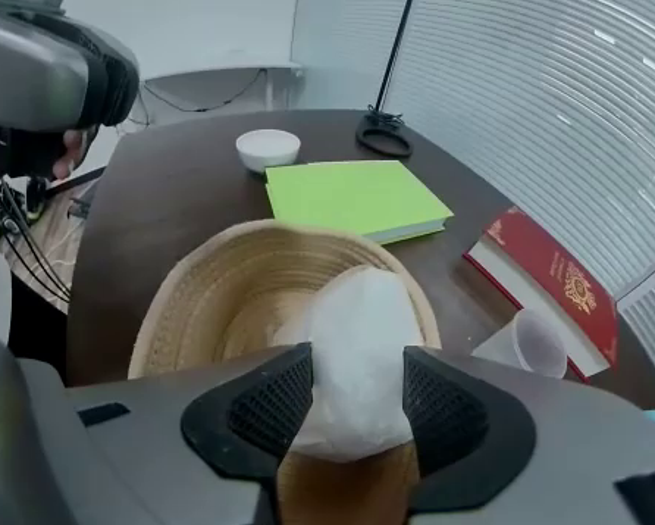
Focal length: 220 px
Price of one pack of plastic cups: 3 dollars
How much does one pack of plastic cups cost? 3 dollars
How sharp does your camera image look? The image is a little soft, but the main objects are still easy to make out.
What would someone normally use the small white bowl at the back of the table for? It is normally used for holding food, such as soup, rice or snacks.
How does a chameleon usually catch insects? It shoots out its long, sticky tongue to grab them.
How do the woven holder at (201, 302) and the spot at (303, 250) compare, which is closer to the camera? Of the woven holder at (201, 302) and the spot at (303, 250), the camera is closer to the woven holder at (201, 302).
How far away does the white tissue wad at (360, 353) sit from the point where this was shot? From where the picture was taken, the white tissue wad at (360, 353) is about 4.5 inches away.
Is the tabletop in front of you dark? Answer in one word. Yes
